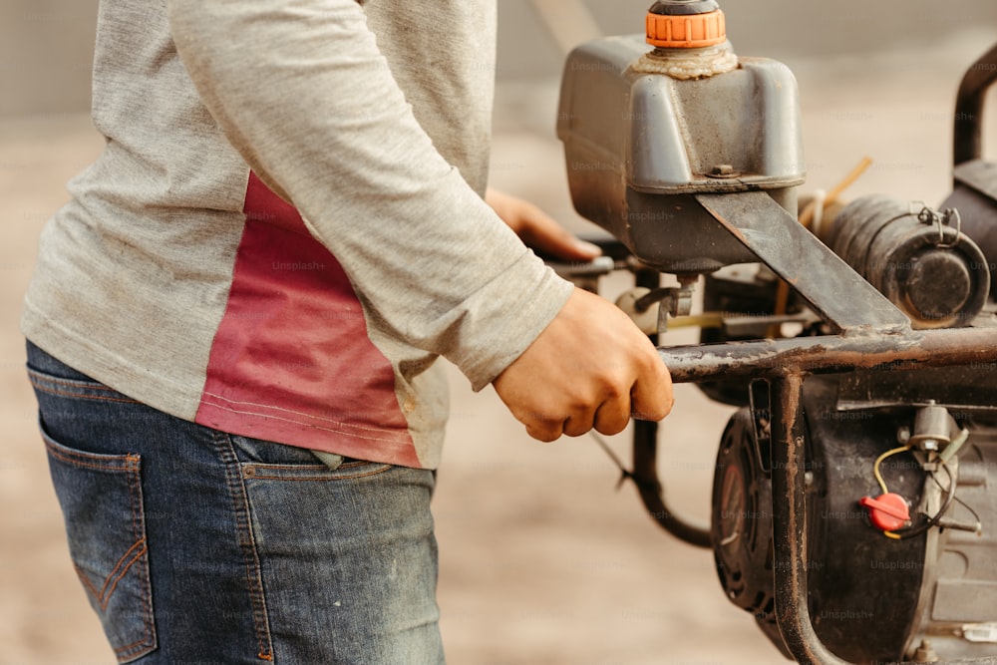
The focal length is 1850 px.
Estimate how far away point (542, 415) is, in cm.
118.2
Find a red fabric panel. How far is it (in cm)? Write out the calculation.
Position in the image: (298, 347)
Edge pixels: (250, 173), (344, 455)
Apparent span = √((344 - 250)² + (455 - 173)²) = 297 px
Physical span ≈ 20.4 cm
Distance from the camera = focal length · physical span / apparent span = 1850 · 20.4 / 297 = 127.1 cm
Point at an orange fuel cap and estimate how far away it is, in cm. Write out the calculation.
Position in the image: (686, 30)
Edge pixels: (647, 32), (726, 29)
Apparent span = √((726 - 647)² + (32 - 29)²) = 79 px
Physical span ≈ 5.4 cm
Distance from the camera = focal length · physical span / apparent span = 1850 · 5.4 / 79 = 126.5 cm
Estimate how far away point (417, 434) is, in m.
1.330
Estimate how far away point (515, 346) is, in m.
1.169
